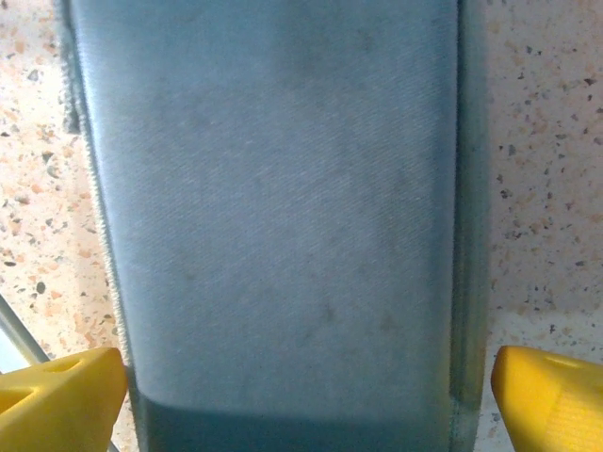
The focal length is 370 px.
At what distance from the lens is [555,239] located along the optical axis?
0.110m

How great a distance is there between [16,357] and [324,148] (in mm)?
109

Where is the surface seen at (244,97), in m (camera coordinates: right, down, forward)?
(-0.011, -0.025, 0.069)

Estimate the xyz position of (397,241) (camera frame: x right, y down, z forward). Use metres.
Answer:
(0.019, 0.002, 0.076)

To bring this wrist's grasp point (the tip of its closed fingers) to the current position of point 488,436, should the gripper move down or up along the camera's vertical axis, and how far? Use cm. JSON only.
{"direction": "down", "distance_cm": 3.5}

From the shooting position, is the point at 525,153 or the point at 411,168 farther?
the point at 525,153

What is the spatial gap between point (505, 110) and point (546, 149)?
1.7cm

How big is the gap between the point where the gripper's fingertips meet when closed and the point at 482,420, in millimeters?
71

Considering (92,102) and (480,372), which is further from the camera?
(480,372)

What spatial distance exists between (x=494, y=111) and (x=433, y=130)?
4.2 centimetres

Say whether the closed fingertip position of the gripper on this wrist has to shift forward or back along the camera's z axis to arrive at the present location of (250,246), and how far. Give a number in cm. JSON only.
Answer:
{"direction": "back", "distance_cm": 1.8}

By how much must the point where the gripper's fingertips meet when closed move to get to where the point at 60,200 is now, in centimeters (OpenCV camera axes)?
(-6.8, -4.3, 0.7)

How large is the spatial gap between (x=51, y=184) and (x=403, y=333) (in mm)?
99

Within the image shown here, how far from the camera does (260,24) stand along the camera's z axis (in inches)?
2.64

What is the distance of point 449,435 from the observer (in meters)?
0.091

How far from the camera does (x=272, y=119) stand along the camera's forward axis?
7.0 centimetres

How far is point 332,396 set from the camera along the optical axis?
0.082 meters

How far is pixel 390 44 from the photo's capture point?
0.069 metres

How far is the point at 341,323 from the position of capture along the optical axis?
79 mm

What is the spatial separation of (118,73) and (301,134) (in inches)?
1.40

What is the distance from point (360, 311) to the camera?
79 mm

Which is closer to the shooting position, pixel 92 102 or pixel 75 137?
pixel 92 102

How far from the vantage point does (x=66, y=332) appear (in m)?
0.107

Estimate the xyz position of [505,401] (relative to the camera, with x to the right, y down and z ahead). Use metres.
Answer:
(0.049, 0.042, 0.088)

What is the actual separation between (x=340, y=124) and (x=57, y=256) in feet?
0.287
